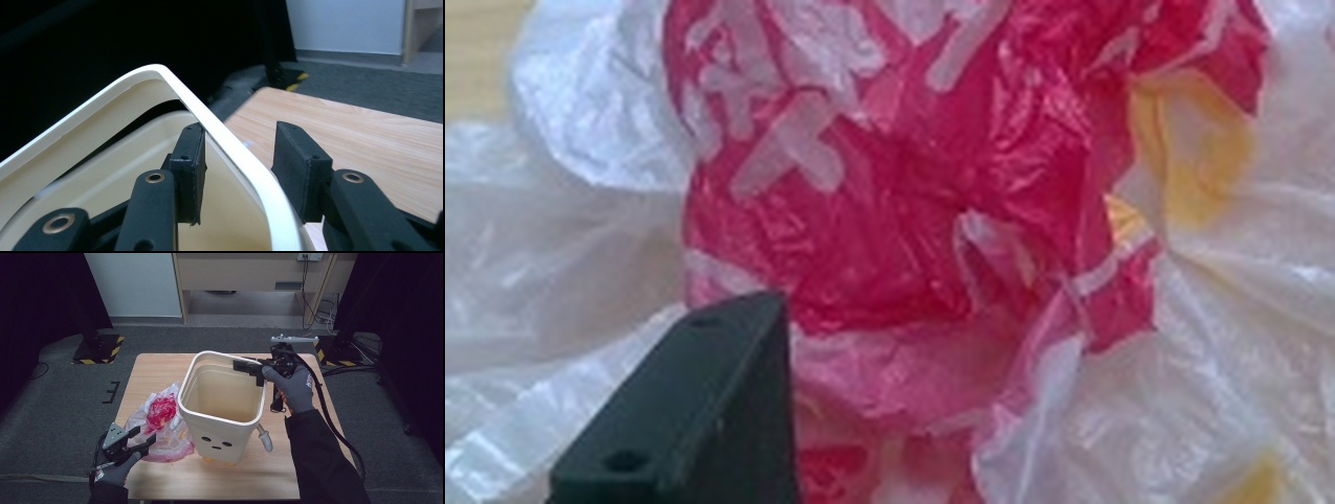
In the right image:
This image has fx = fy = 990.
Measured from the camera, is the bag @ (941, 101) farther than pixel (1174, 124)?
No.
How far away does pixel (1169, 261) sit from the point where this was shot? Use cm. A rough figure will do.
Depth: 16 cm.
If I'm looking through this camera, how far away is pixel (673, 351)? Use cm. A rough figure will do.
Estimated at 9 cm.
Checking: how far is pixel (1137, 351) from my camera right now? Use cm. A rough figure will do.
14 cm or so.
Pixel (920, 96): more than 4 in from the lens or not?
Yes.
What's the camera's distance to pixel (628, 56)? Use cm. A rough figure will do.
Estimated at 18 cm.
